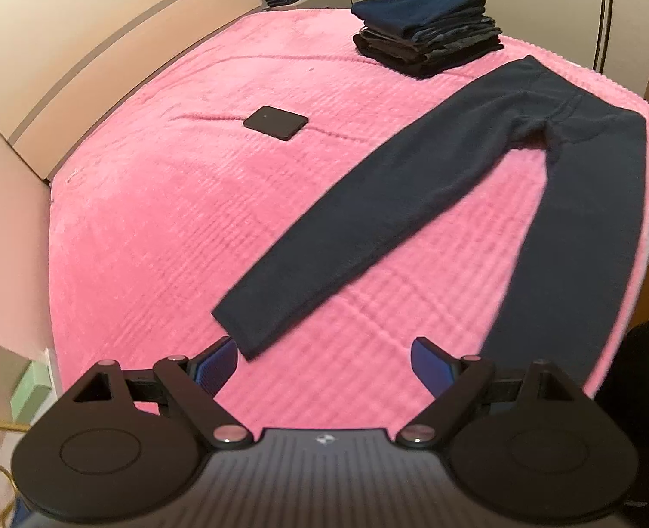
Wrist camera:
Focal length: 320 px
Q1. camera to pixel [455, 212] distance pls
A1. It's 41.1 cm away.

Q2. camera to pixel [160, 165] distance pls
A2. It's 69.7 cm away.

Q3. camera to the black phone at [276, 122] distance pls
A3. It's 63.3 cm away.

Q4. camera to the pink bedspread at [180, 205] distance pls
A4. It's 58.8 cm away.

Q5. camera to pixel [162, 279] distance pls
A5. It's 50.5 cm away.

